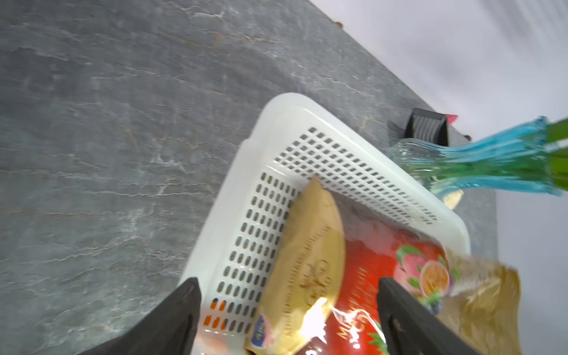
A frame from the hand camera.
Prompt: Vertical misalignment, gripper frame, to the white basket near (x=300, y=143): how much and which way?
Response: up 1.9 centimeters

Prompt: How far in front of the end effector tip, along its axis, is the white basket?
Response: 14.5 centimeters

Prompt: State the lateral offset of the white basket with respect to the gripper tips.
Response: right 1.6 centimeters

